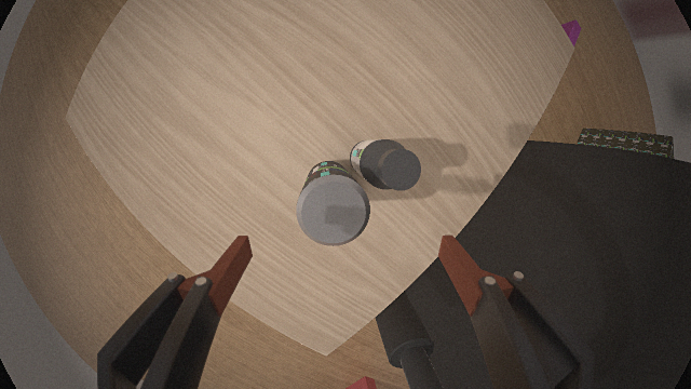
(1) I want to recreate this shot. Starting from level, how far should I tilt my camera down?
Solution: ~76°
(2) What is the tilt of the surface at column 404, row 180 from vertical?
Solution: ~90°
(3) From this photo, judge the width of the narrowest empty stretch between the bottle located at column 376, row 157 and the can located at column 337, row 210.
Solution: ~0.3 inches
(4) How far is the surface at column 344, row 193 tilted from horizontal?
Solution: ~0°
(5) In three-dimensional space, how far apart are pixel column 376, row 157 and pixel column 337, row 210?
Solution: ~2.1 inches
